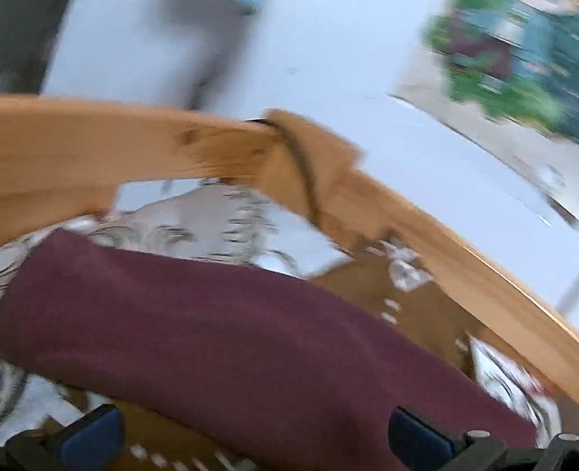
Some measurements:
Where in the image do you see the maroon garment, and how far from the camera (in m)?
(229, 333), 0.18 m
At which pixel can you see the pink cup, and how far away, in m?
Not visible
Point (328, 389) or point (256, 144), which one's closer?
point (328, 389)
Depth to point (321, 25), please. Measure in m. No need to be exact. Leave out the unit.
0.48
